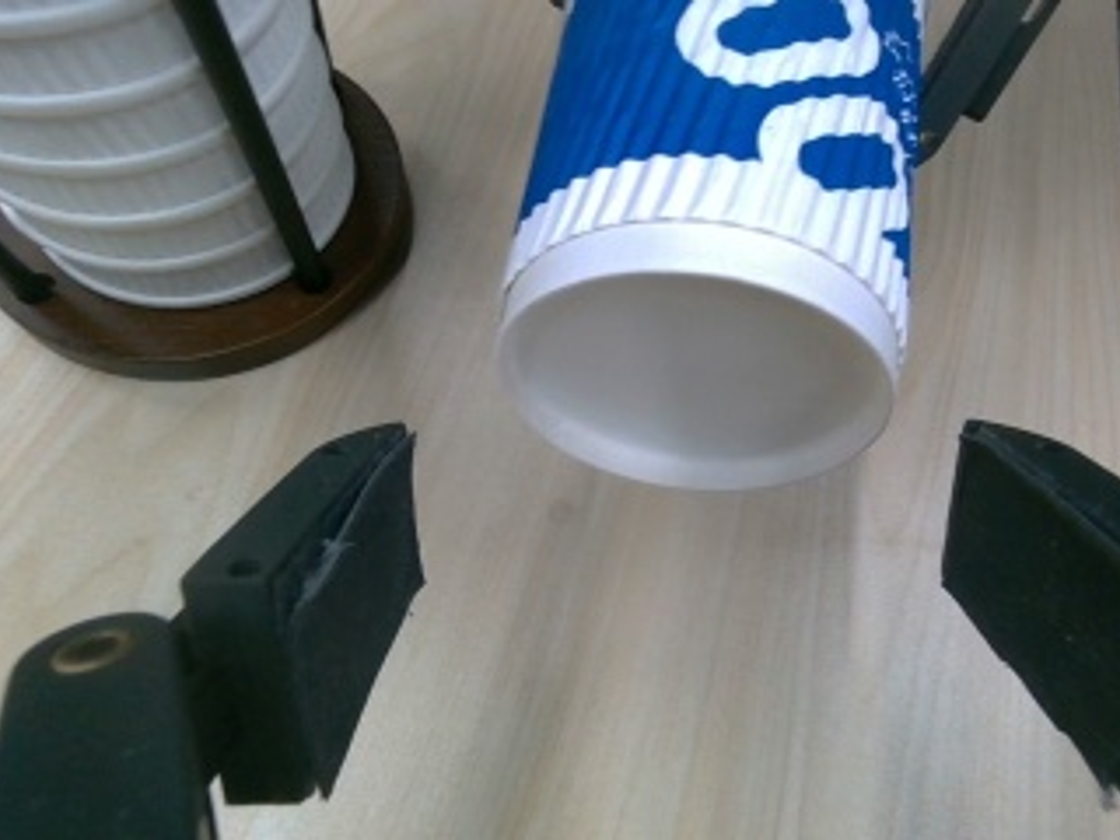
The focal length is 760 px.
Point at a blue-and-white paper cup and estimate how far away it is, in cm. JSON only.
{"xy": [705, 323], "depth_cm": 9.7}
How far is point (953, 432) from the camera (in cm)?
20.6
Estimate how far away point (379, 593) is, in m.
0.085
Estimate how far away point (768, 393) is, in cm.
10.8
